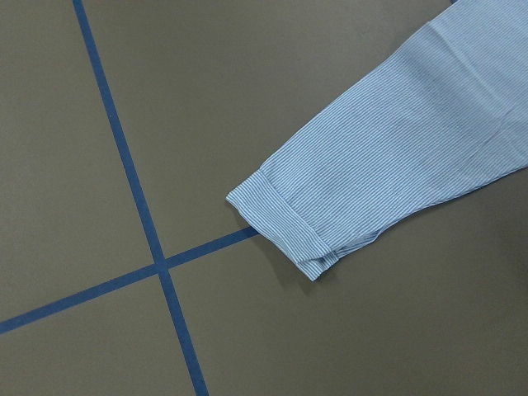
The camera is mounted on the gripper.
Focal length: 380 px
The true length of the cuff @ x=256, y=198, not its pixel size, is 112 mm.
